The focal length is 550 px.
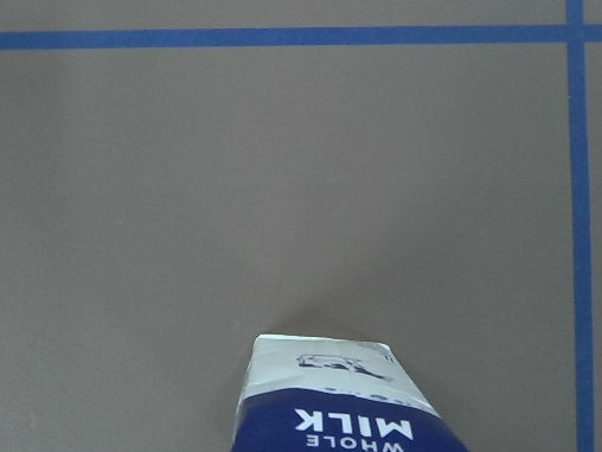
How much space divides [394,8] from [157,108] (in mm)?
143

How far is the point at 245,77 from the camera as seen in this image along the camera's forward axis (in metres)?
0.306

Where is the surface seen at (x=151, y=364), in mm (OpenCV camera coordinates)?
(-83, 77, 304)

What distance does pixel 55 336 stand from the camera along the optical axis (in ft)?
0.993

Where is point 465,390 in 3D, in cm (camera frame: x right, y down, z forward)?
(9.1, 9.2, 30.9)

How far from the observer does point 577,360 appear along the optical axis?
31.1 centimetres

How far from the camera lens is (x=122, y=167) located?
0.996 feet

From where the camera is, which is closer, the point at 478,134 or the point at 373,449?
the point at 373,449

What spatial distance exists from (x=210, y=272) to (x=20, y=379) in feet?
0.393

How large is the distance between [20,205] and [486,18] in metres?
0.279

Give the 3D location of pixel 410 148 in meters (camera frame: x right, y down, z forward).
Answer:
(0.061, -0.043, 0.308)

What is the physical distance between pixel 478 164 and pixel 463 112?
0.099ft

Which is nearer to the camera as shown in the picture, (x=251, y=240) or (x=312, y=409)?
(x=312, y=409)

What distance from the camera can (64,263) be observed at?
30.3cm

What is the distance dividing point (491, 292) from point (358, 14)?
0.563ft

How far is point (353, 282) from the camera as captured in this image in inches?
12.10

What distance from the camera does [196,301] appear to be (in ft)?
1.000

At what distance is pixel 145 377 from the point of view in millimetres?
304

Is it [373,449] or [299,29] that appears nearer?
[373,449]

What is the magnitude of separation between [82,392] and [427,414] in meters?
0.201

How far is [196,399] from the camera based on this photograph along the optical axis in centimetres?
30.5
